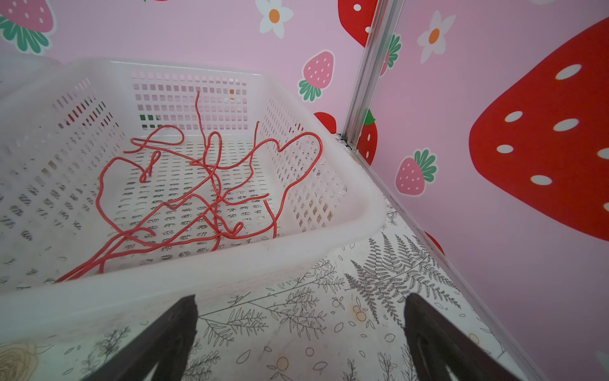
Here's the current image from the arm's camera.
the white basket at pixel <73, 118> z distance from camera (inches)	8.7
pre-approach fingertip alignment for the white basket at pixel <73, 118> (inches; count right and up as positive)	[-9.2, 1.8]
